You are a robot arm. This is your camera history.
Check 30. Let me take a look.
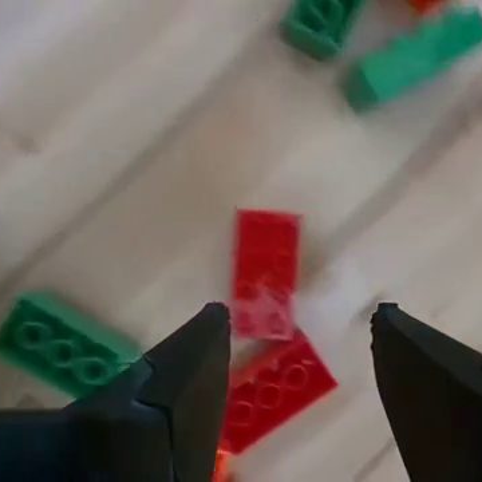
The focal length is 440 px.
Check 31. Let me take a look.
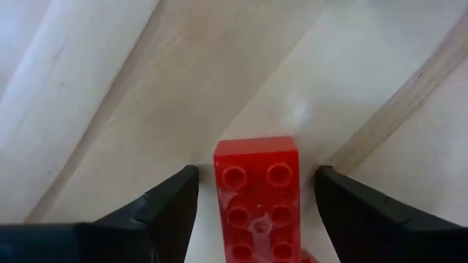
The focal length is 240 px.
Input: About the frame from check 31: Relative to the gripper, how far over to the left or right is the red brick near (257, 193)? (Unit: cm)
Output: 0.2 cm left
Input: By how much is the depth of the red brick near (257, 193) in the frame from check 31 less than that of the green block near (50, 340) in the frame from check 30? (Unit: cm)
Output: 11.5 cm
